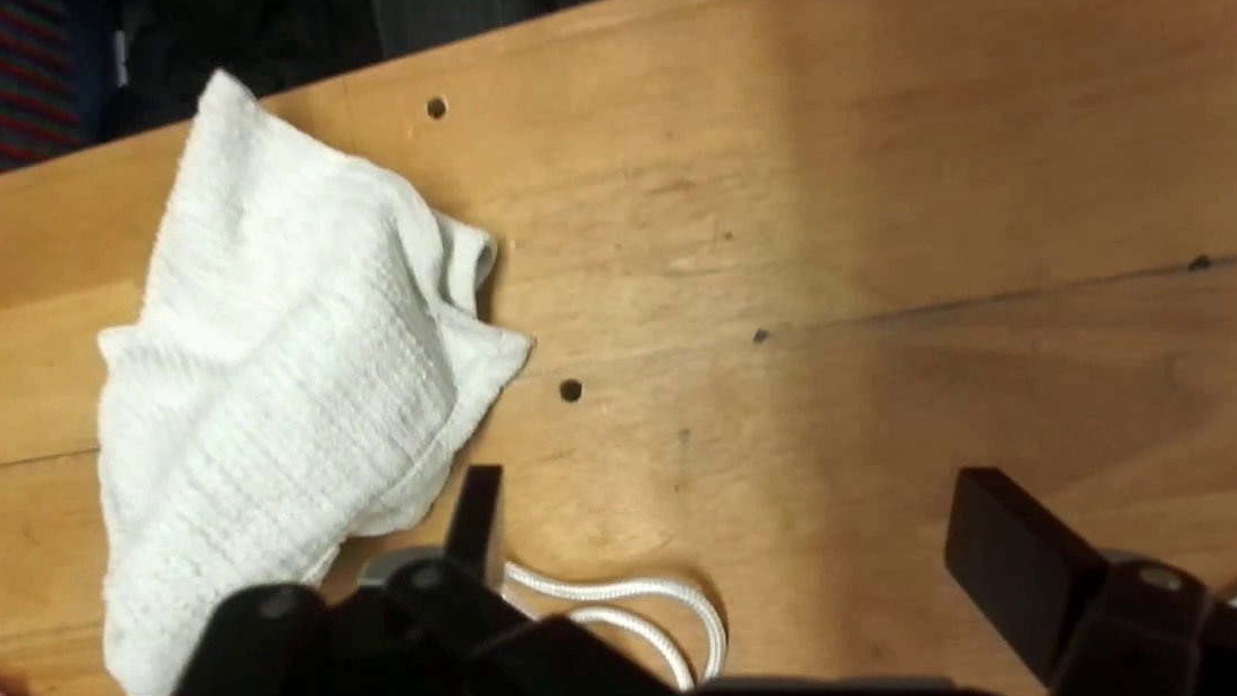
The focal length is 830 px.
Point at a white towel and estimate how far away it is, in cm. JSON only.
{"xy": [310, 368], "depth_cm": 29.3}
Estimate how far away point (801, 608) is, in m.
0.312
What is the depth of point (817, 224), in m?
0.310
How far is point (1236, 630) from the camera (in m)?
0.112
